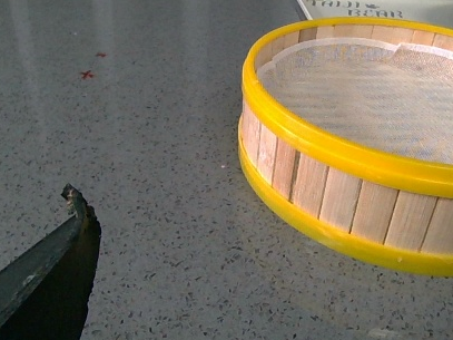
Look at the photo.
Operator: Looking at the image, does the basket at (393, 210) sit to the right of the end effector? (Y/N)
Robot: Y.
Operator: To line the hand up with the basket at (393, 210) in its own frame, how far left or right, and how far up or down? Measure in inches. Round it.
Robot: 3 inches to the right and 3 inches down.
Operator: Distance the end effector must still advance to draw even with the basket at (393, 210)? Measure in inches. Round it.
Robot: 4 inches.
